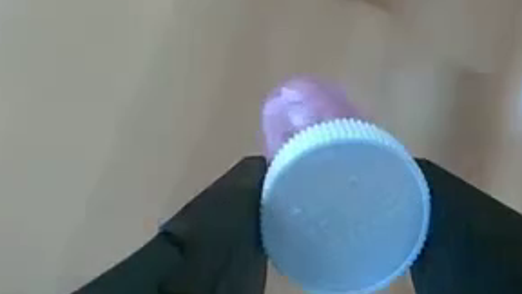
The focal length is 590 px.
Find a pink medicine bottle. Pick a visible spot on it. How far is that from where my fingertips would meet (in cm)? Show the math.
Where the fingertips would meet: at (346, 187), depth ≈ 11.0 cm
Pink medicine bottle: at (334, 198), depth ≈ 8.9 cm
Forward = object depth − fingertip depth = 8.9 − 11.0 = -2.1 cm
Right of the fingertips ≈ -0.4 cm
Down from the fingertips ≈ -0.2 cm
Straight-line distance = √(forward² + right² + down²) = √((-2.1)² + (-0.4)² + (-0.2)²) = 2.1 cm
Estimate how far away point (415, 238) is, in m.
0.091
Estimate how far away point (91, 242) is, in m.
0.318
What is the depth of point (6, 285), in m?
0.310
